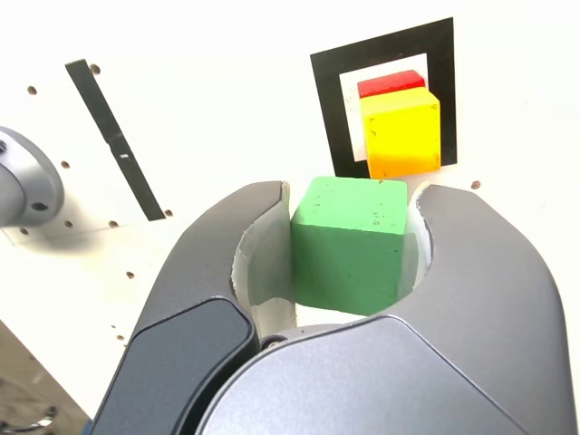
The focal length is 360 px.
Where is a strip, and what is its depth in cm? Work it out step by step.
Pixel: (113, 138)
Endpoints: (75, 62), (154, 219)
Apparent size = sqrt((154 - 75)^2 + (219 - 62)^2) = 176 px
Actual size ≈ 14.8 cm
Distance from the camera = focal length * actual size / apparent size = 360 * 14.8 / 176 = 30.3 cm
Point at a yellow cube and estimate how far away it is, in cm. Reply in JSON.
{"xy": [401, 133], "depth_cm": 19.6}
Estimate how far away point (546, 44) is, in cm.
23.5
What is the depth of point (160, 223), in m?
0.351
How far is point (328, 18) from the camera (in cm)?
24.1
